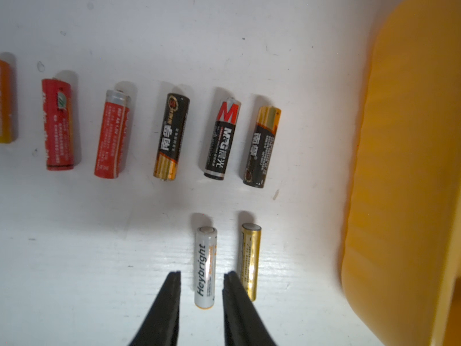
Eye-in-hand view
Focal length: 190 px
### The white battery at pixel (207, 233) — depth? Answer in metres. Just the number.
0.124

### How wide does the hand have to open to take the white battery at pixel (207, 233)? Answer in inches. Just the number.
0.5

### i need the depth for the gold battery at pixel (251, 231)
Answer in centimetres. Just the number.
12.8

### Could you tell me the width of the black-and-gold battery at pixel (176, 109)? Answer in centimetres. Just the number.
1.3

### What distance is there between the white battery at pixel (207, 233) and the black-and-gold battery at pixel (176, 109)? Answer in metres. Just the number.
0.074

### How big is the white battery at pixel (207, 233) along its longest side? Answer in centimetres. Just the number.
5.2

